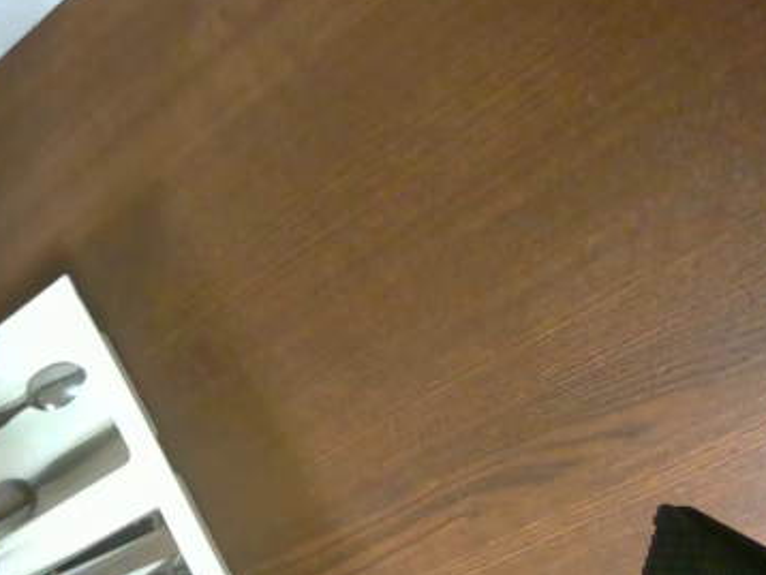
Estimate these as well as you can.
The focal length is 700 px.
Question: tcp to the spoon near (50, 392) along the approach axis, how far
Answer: 32.0 cm

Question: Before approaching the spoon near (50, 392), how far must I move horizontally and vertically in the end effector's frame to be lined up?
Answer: left 17.6 cm, down 18.8 cm

